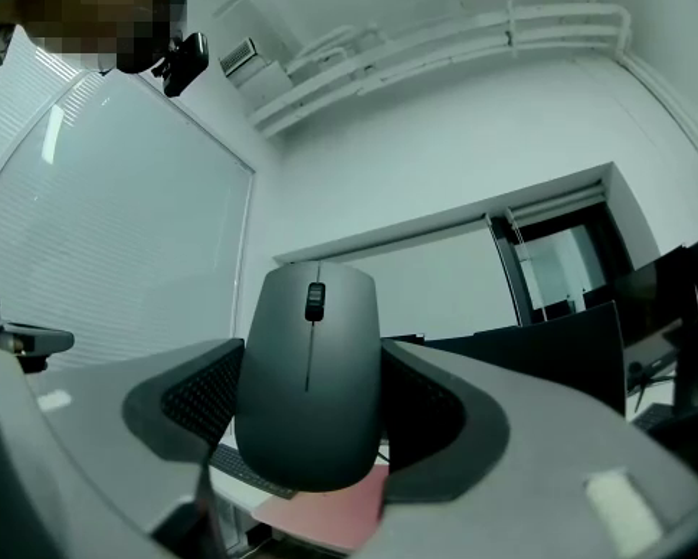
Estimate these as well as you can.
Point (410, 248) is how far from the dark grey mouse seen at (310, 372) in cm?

119.1 cm.

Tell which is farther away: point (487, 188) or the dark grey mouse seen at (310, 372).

Point (487, 188).

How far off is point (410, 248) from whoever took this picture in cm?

120.7 cm.

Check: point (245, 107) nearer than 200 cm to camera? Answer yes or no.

Yes.

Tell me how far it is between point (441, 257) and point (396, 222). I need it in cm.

30.1 cm.

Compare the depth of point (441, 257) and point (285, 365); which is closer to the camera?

Point (285, 365).

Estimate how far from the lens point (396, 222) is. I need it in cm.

111.1 cm.

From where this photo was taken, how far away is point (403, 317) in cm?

114.3 cm.

